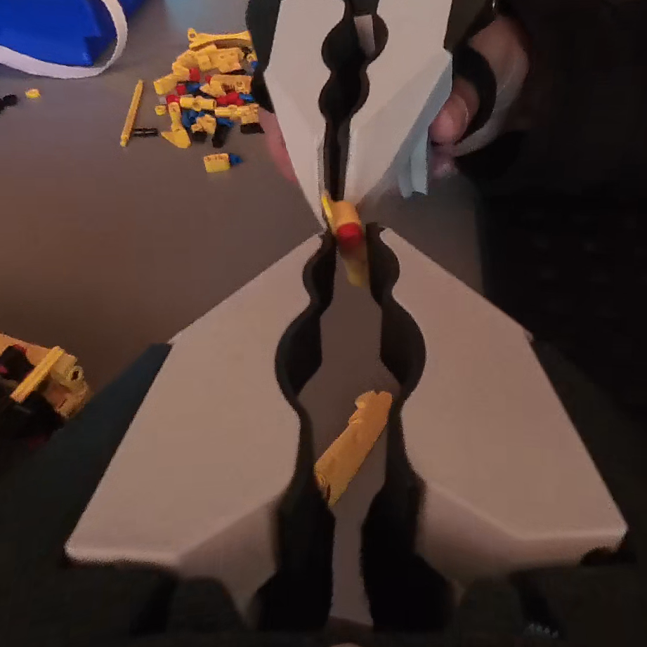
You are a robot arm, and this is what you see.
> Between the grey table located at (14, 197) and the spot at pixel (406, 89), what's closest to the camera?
The spot at pixel (406, 89)
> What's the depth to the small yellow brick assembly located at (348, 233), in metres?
0.138 metres
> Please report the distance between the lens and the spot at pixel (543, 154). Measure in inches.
10.6 inches
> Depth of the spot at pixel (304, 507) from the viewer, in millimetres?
76 millimetres
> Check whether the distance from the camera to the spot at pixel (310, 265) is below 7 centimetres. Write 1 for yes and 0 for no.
0
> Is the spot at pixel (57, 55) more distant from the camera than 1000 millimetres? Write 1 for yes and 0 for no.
0
